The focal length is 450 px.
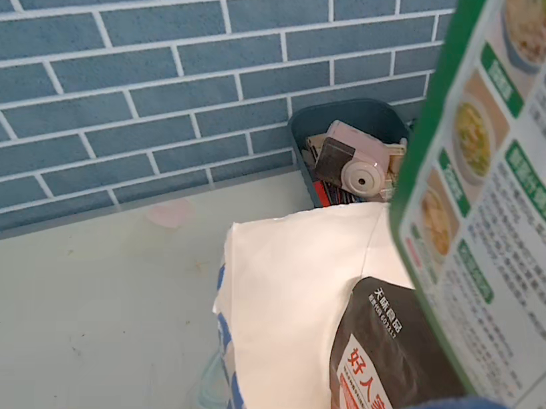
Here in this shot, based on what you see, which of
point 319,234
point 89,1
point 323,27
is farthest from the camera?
point 323,27

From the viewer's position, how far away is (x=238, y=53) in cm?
58.9

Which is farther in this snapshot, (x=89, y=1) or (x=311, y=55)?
(x=311, y=55)

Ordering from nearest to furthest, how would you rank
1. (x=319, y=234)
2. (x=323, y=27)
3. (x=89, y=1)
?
(x=319, y=234)
(x=89, y=1)
(x=323, y=27)

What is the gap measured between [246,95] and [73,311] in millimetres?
307

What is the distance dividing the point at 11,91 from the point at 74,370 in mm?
271

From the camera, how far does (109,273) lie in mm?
589

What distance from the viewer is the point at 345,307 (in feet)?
0.96

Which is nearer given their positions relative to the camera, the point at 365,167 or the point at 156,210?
the point at 365,167

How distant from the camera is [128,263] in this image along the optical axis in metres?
0.60

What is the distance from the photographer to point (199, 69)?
59.0cm

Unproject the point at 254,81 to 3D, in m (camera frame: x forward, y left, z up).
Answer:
(0.620, 0.015, 0.142)

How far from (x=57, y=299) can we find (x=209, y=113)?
26.2 cm

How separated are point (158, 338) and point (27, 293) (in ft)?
0.52

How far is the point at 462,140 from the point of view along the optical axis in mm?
123

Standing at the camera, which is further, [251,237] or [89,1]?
[89,1]

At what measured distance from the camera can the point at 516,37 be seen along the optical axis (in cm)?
9.8

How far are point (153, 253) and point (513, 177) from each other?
0.54 m

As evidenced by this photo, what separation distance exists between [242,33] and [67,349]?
37.2 centimetres

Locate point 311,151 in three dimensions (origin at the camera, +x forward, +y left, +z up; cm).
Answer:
(65.9, -5.9, 6.8)

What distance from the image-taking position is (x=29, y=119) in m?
0.58

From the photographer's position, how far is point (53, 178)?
63.4 cm

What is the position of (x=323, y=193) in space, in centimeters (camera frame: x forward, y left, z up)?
(57.5, -6.7, 1.0)
